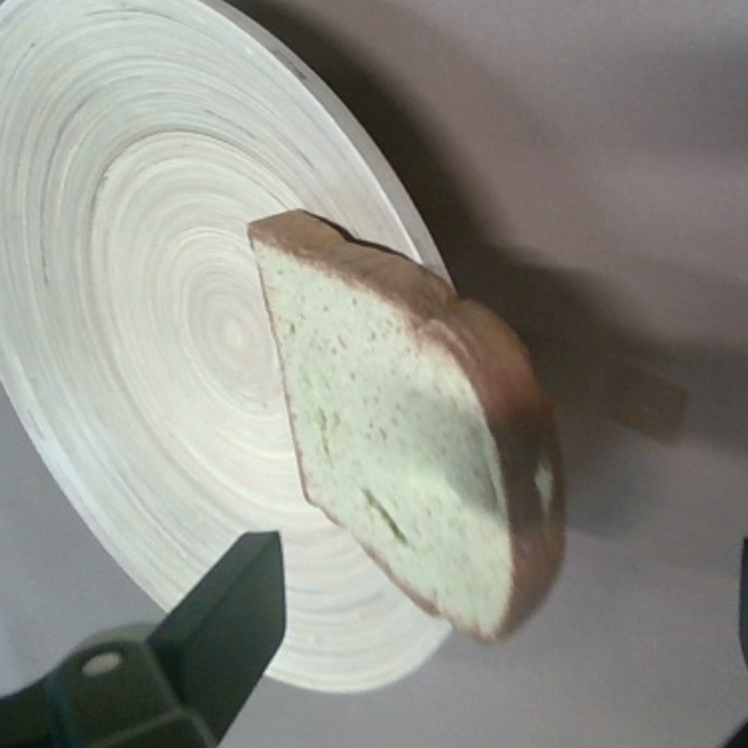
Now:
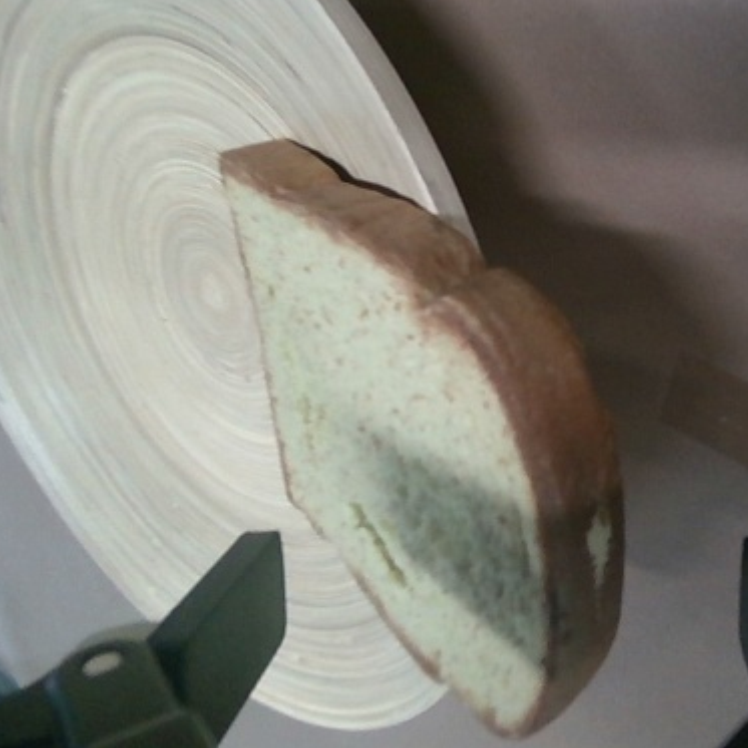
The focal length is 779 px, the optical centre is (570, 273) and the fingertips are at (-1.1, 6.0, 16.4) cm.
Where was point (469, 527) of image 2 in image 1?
[454, 485]
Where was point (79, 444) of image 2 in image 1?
[112, 473]
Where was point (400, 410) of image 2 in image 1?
[401, 405]
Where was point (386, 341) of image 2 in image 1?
[389, 356]
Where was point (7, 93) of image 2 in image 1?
[56, 178]
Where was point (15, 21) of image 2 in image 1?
[68, 121]
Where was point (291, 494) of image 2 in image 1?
[308, 494]
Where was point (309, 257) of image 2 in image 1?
[328, 299]
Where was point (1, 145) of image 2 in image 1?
[48, 220]
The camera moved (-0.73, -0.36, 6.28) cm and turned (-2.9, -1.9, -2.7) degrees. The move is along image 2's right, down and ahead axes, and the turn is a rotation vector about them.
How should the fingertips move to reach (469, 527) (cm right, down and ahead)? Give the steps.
Same point in image 1: (454, 485)
Lens distortion: small
Without the rotation = (454, 485) rotated by (2.9, 1.9, 2.7) degrees = (473, 437)
Shift in y = 437 - 527 = -90 px
Pixels from centre = 437 - 273 = 164 px
Depth = (focal length * move down - pixels from centre * move ahead) / shift = (779 * (-0.36) - 164 * 6.28) / (-90) = (-280.44 - 1029.92) / (-90) = -1310.36 / (-90) = 14.6 cm
Right of the camera = (x - centre x) * depth / focal length = (469 - 570) * 14.6 / 779 = -1.9 cm
Down from the camera = (y - centre y) * depth / focal length = (527 - 273) * 14.6 / 779 = 4.8 cm
Offset = (right, down, depth) - fingertips = (-1.9, 4.8, 14.6) - (-1.1, 6.0, 16.4) = (-0.8, -1.2, -1.8) cm
Between the fingers? maybe
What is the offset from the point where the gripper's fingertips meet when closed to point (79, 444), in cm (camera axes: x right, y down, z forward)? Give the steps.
Same point in image 1: (112, 473)
Lens distortion: small
Without the rotation = (112, 473) rotated by (2.9, 1.9, 2.7) degrees = (143, 408)
Shift in x = 143 - 79 = 64 px
Pixels from centre = 143 - 570 = -427 px
Depth = (focal length * move right - pixels from centre * move ahead) / shift = (779 * (-0.73) - (-427) * 6.28) / 64 = (-568.67 - (-2681.56)) / 64 = 2112.89 / 64 = 33.0 cm
Right of the camera ~ -21.1 cm
Down from the camera ~ 7.3 cm
Offset = (right, down, depth) - fingertips = (-21.1, 7.3, 33.0) - (-1.1, 6.0, 16.4) = (-20.0, 1.3, 16.6) cm
Between the fingers? no
